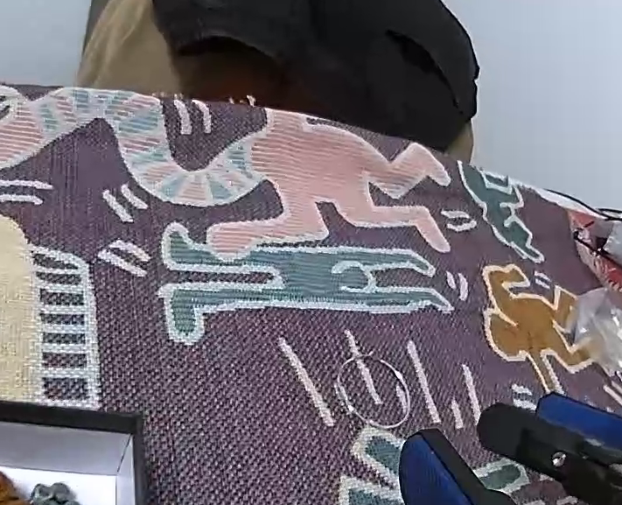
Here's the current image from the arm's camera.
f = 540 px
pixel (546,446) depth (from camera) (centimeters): 16.9
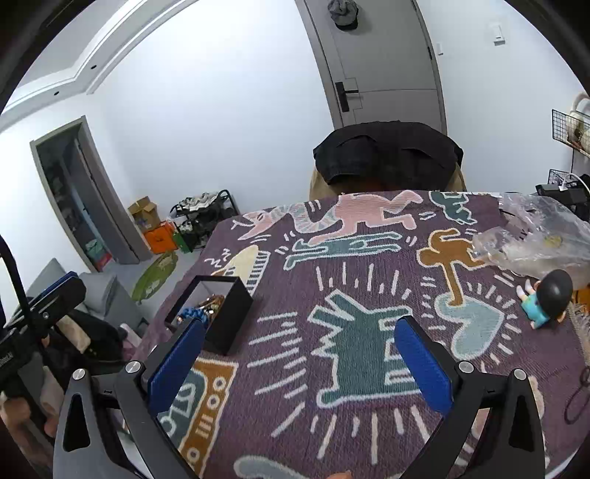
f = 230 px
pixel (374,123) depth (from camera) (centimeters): 66.4
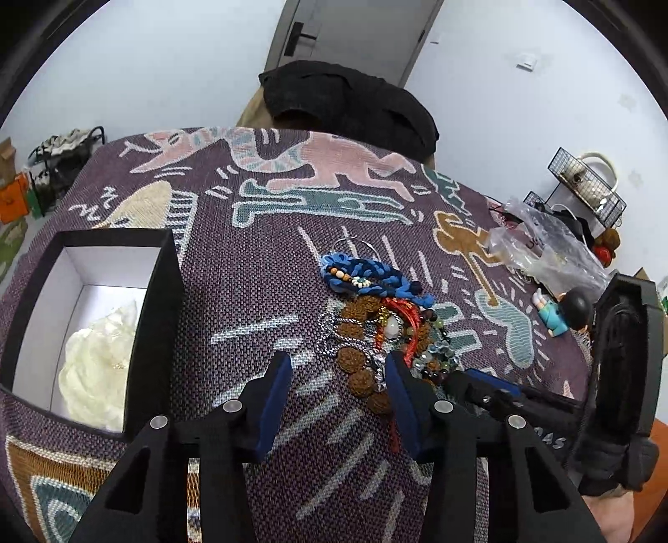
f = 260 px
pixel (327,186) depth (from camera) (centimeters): 32.3
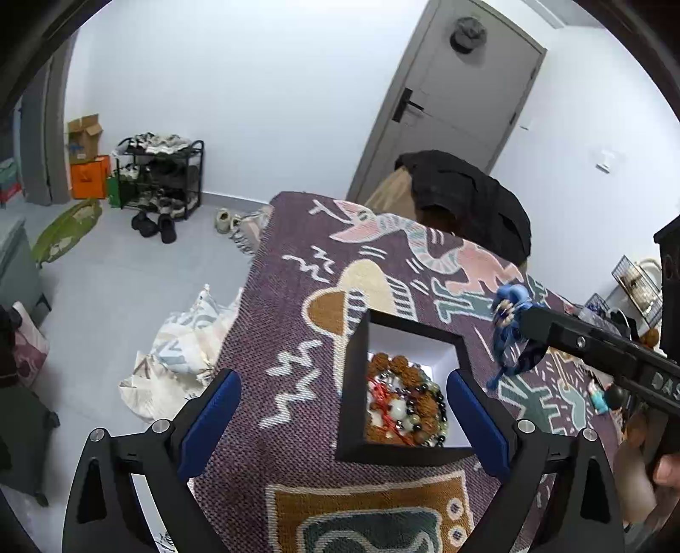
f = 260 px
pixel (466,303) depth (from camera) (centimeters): 39.1
